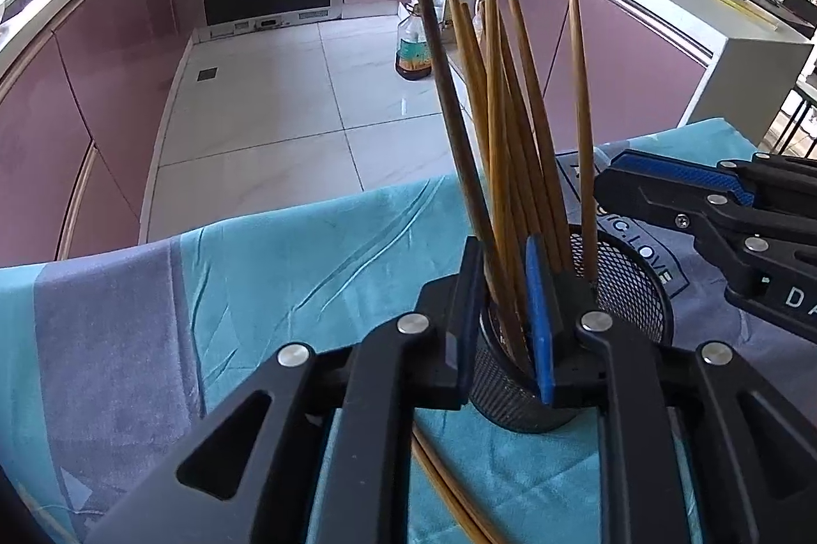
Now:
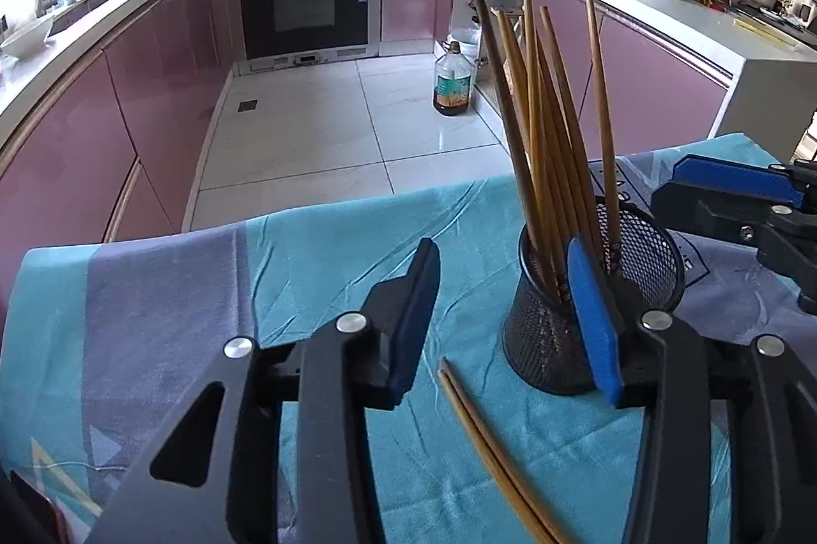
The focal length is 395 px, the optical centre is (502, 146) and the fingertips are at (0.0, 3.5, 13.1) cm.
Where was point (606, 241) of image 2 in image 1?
[579, 259]
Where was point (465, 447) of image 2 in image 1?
[427, 493]
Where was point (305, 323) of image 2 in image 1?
[246, 356]
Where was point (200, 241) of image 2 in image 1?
[137, 261]
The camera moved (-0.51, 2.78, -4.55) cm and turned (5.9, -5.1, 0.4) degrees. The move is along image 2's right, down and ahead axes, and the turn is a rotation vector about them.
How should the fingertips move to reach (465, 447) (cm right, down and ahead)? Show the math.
Same point in image 1: (427, 493)
Lens distortion: too large to triangulate
Estimated depth ~ 17.4 cm
Right of the camera ~ -2.1 cm
Down from the camera ~ 17.0 cm
From the fingertips = (right, down, depth) - fingertips = (-2.1, 17.0, 17.4) - (0.0, 3.5, 13.1) = (-2.1, 13.5, 4.3) cm
If I closed now, would that point be between the fingertips? no
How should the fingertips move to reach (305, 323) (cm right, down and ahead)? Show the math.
Same point in image 1: (246, 356)
Lens distortion: too large to triangulate
Estimated depth ~ 21.8 cm
Right of the camera ~ -13.1 cm
Down from the camera ~ 11.7 cm
From the fingertips = (right, down, depth) - fingertips = (-13.1, 11.7, 21.8) - (0.0, 3.5, 13.1) = (-13.1, 8.2, 8.7) cm
If I closed now, would that point be between the fingertips? no
